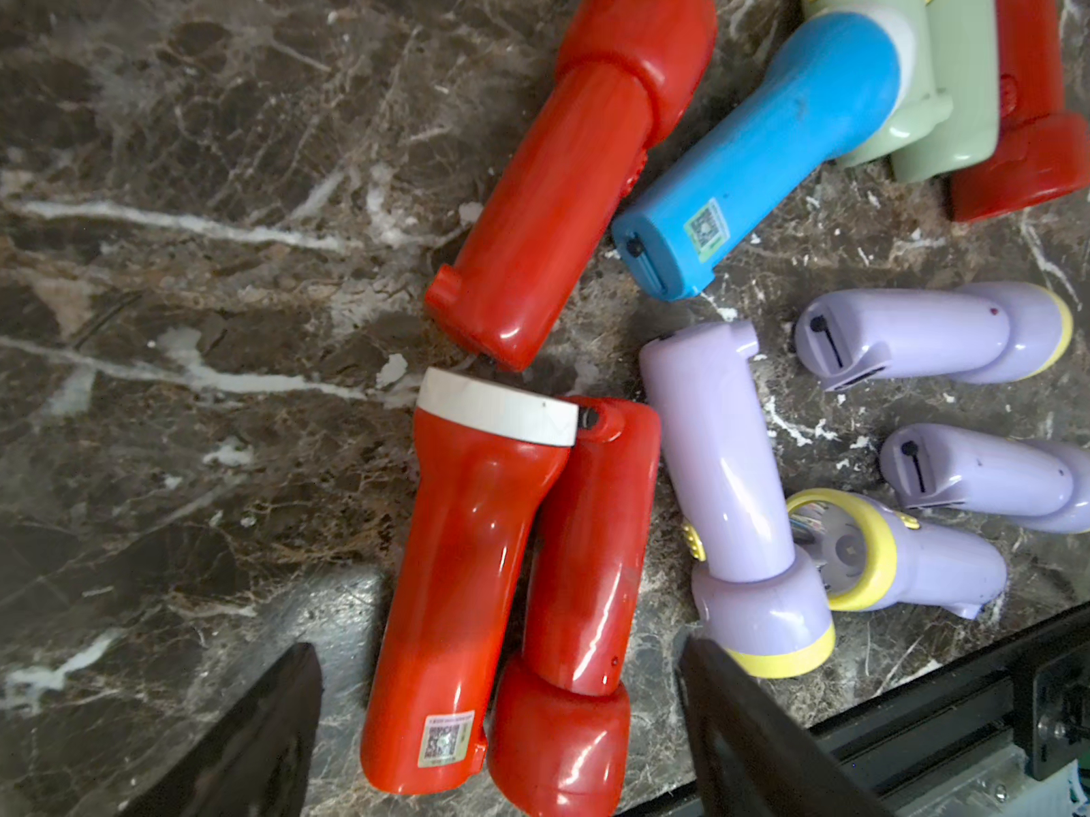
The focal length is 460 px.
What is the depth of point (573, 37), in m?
0.14
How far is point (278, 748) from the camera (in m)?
0.08
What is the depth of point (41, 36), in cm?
12.0
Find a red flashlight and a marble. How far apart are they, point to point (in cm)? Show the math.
Red flashlight: at (638, 46), depth ≈ 13.4 cm
Marble: at (166, 197), depth ≈ 13.1 cm
Difference across the image ≈ 14.2 cm
Depth difference = 13.4 - 13.1 = 0.3 cm
Straight-line distance = sqrt(difference across the image^2 + depth difference^2) = sqrt(14.2^2 + 0.3^2) = 14.2 cm
